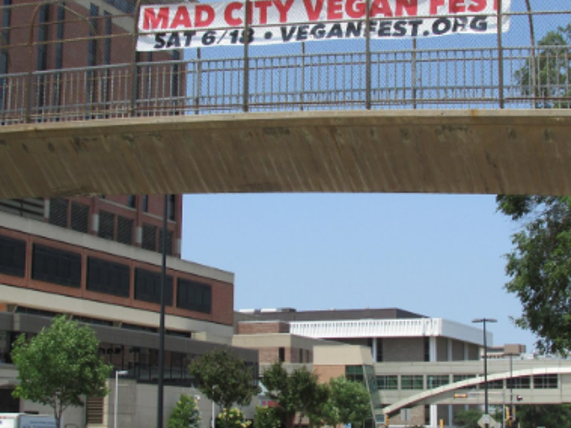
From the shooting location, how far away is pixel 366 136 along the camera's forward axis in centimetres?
1859

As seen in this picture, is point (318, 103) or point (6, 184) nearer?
point (318, 103)

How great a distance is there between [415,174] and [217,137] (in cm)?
395

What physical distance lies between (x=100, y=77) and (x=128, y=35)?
1.49m

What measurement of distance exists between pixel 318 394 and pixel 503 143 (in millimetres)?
39195

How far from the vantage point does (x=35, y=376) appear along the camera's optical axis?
45.2 metres

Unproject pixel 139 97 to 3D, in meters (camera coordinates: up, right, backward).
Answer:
(2.47, -3.09, -21.00)

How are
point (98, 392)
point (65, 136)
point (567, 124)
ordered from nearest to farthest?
1. point (567, 124)
2. point (65, 136)
3. point (98, 392)

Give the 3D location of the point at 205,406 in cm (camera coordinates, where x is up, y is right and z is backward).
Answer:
(-1335, -555, -6938)

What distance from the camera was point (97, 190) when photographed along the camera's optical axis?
22140 millimetres

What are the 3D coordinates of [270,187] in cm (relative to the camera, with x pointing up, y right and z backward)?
(55, -31, -2058)

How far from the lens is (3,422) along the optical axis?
162 ft

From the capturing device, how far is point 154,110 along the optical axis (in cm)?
2036

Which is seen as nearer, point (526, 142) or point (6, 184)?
point (526, 142)

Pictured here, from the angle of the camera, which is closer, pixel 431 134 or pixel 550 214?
pixel 431 134

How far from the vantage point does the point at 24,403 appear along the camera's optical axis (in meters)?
58.6

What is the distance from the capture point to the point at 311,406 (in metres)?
55.7

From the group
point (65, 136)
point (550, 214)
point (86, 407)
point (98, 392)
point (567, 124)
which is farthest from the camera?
point (86, 407)

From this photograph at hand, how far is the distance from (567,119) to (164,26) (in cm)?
798

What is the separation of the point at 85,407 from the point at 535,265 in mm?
36204

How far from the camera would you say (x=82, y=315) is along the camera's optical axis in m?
72.4

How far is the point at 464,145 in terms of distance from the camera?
1833cm

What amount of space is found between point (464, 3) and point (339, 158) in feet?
12.4
